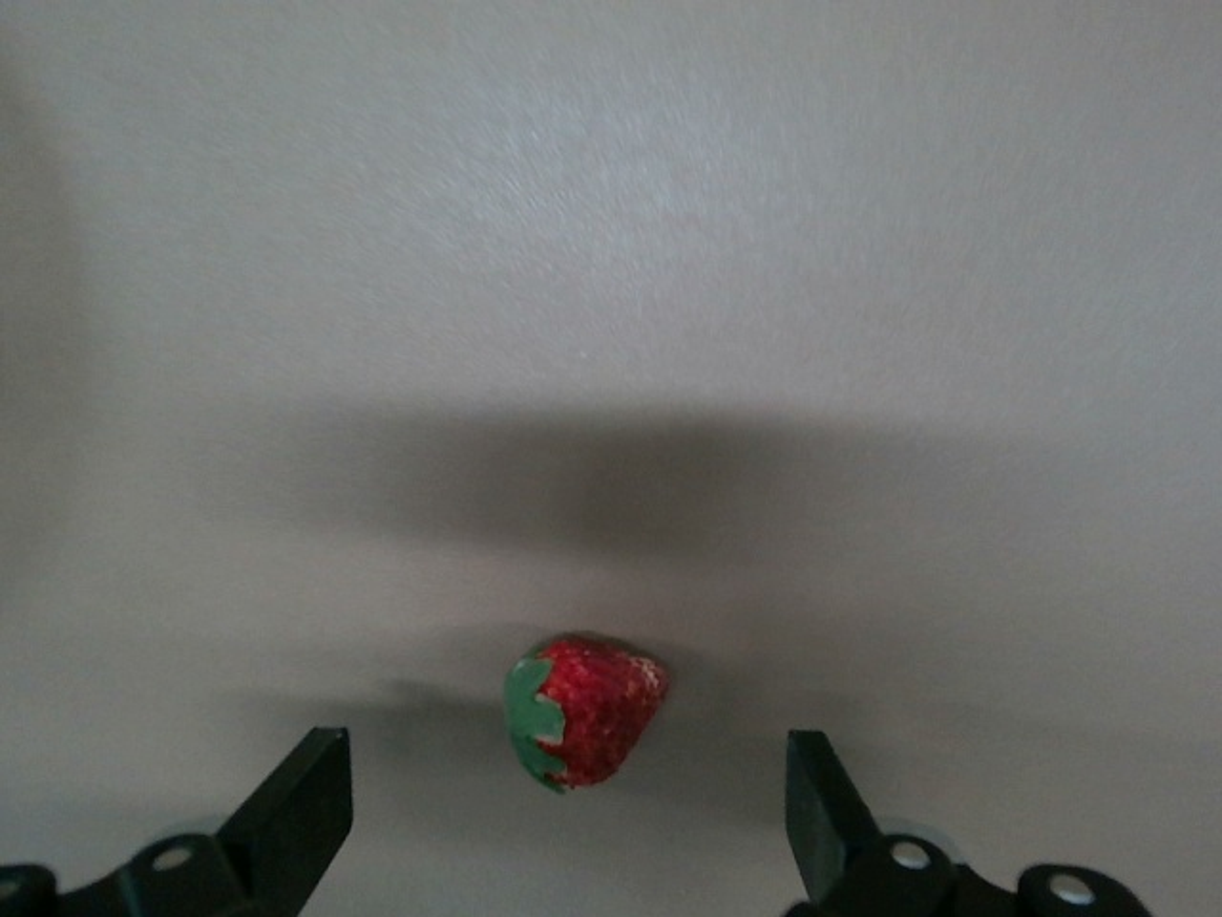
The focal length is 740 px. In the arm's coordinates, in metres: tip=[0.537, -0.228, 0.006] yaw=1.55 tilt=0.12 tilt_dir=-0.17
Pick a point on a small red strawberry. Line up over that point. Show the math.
Small red strawberry: pixel (583, 696)
Going straight down, the gripper lands at: (570, 746)
Offset right in the picture: about 0.004 m
Offset up in the picture: about 0.017 m
Picture right, in the arm's axes = (cos(yaw), sin(yaw)) = (cos(1.55), sin(1.55)) = (0.021, 1.000)
Picture up, in the arm's axes = (-sin(yaw), cos(yaw)) = (-1.000, 0.021)
Move = offset right * picture right + offset up * picture up = 0.004 * (0.021, 1.000) + 0.017 * (-1.000, 0.021) = (-0.017, 0.004) m
Target = tip + move = (0.537, -0.228) + (-0.017, 0.004) = (0.520, -0.224) m
Length of the move = sqrt((-0.017)^2 + 0.004^2) = 0.017 m
Lined up to begin with (within 0.02 m)? 0.017 < 0.02, so yes
